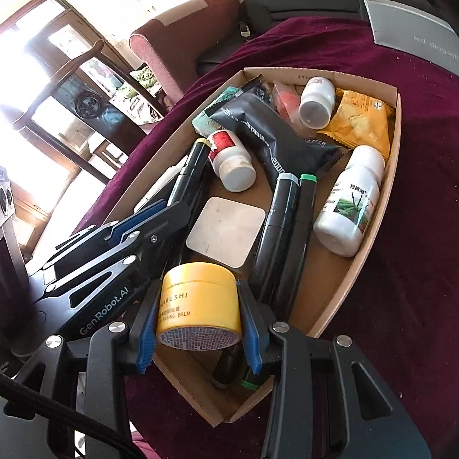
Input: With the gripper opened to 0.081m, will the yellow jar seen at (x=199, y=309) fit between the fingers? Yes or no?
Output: yes
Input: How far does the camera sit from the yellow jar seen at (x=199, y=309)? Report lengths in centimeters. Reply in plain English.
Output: In camera coordinates, the yellow jar seen at (x=199, y=309) has a depth of 8.7cm.
